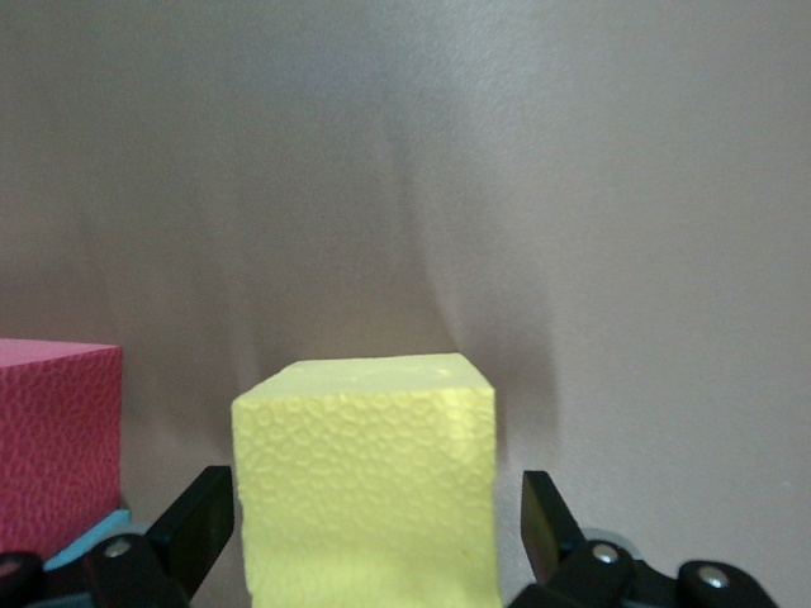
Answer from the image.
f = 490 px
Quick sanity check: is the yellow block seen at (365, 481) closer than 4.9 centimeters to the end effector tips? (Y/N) N
